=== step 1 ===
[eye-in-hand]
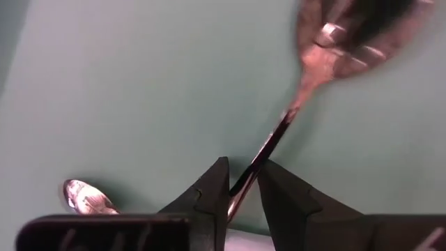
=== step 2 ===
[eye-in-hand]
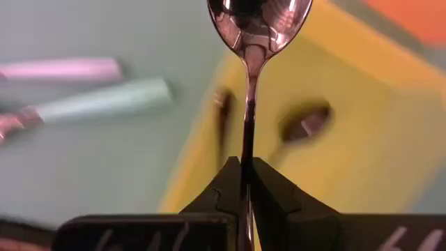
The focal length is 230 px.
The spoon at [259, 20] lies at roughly 8.3 centimeters from the camera.
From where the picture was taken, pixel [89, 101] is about 19.2 centimeters away.
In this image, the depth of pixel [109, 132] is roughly 20.9 centimeters.
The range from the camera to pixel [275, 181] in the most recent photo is 7.8 centimeters.
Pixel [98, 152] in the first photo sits 10.4 centimeters from the camera.
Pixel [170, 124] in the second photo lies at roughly 21.3 centimeters from the camera.
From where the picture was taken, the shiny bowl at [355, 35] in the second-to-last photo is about 7.5 centimeters away.
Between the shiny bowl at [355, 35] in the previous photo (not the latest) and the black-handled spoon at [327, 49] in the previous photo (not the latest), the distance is 0.9 centimeters.
